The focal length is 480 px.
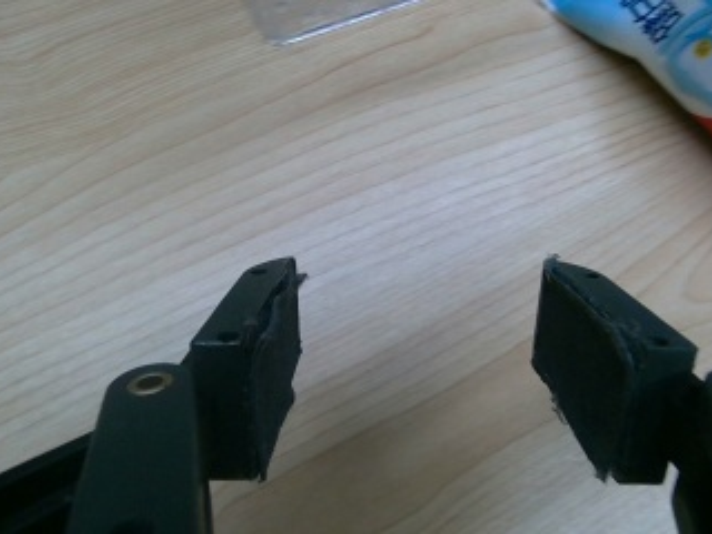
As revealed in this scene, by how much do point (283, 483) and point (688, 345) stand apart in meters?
0.095

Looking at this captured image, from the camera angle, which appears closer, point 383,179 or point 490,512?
point 490,512

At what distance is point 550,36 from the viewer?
0.182 metres

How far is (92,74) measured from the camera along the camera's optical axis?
0.173 metres

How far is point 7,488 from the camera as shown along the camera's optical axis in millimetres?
62

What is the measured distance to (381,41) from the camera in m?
0.181

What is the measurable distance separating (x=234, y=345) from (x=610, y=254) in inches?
4.84

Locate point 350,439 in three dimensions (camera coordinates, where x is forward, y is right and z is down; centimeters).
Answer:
(12.5, -0.1, 4.5)

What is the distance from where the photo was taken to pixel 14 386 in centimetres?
13.1

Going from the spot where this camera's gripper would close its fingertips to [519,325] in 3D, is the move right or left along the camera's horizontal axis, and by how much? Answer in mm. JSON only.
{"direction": "right", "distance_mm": 34}

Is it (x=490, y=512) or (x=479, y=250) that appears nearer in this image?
(x=490, y=512)

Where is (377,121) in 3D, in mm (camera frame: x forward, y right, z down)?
(166, 7, -50)

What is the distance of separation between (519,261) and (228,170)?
0.316ft

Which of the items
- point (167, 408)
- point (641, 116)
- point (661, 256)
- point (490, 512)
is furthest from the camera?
point (641, 116)

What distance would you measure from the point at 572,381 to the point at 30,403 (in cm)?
13.3

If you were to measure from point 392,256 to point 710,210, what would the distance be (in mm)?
106

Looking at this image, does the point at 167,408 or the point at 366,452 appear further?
the point at 366,452

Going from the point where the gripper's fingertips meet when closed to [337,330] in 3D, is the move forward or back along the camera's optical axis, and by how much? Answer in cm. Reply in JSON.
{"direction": "forward", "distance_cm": 2.3}

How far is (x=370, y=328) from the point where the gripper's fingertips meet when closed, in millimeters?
27

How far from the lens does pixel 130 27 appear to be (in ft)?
0.599

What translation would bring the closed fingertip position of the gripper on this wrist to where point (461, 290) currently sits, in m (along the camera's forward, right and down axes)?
(0.028, 0.018, -0.001)

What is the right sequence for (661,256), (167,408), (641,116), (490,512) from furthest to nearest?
(641,116), (661,256), (490,512), (167,408)

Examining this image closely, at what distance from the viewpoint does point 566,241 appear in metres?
0.148

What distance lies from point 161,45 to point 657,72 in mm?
175

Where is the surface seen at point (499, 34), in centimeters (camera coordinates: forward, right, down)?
(18.3, 5.5, -8.9)

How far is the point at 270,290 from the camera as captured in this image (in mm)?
87

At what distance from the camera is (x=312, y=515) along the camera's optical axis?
11.8 cm
